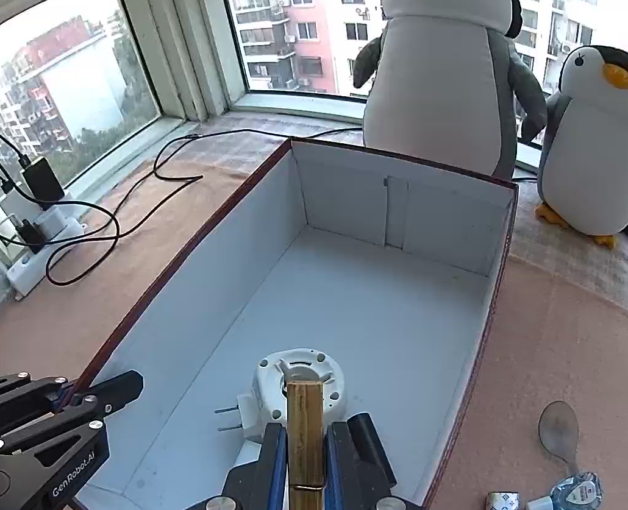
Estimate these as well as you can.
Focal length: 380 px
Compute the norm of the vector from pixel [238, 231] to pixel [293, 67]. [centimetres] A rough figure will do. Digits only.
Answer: 42
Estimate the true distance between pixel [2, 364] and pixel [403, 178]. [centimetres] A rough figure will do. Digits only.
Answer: 46
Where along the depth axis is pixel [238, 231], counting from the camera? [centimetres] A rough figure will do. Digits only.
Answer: 28
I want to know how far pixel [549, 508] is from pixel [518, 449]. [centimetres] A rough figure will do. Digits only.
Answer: 5
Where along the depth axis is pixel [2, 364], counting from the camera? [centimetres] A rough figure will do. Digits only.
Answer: 31
